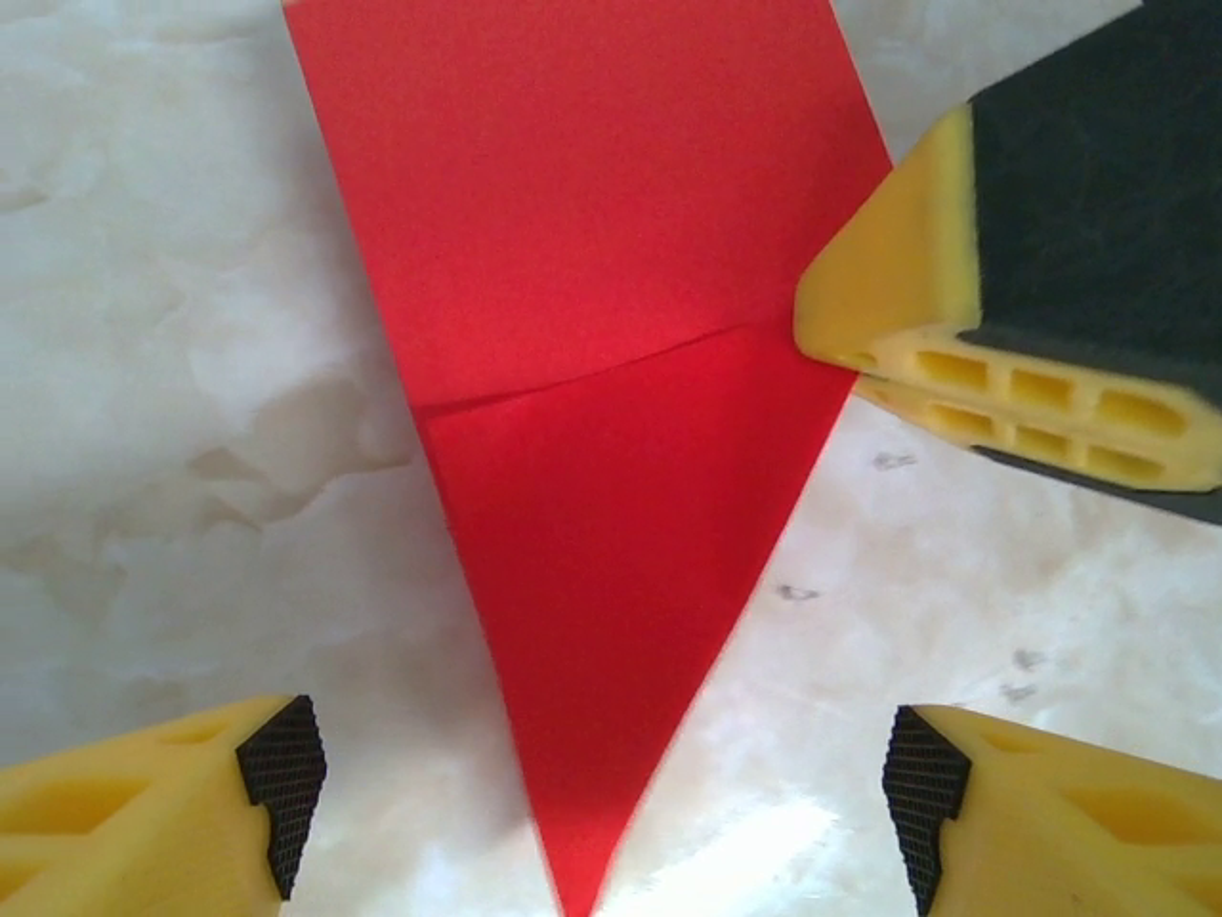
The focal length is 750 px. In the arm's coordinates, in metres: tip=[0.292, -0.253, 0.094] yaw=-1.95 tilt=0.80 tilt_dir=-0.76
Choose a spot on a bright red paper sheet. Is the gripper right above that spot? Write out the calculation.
Bright red paper sheet: pixel (596, 190)
Where the gripper would land: (473, 712)
Offset right in the picture ≈ 0.013 m
Offset up in the picture ≈ 0.108 m
Picture right, in the arm's axes = (cos(yaw), sin(yaw)) = (cos(-1.95), sin(-1.95)) = (-0.370, -0.929)
Picture up, in the arm's axes = (-sin(yaw), cos(yaw)) = (0.929, -0.370)
Move = offset right · picture right + offset up · picture up = 0.013 · (-0.370, -0.929) + 0.108 · (0.929, -0.370) = (0.096, -0.052) m
New position = tip + move = (0.292, -0.253) + (0.096, -0.052) = (0.388, -0.305) m
Distance to move = √(0.096² + (-0.052)²) = 0.109 m
Lined up (within 0.02 m)? 0.109 ≥ 0.02, so no
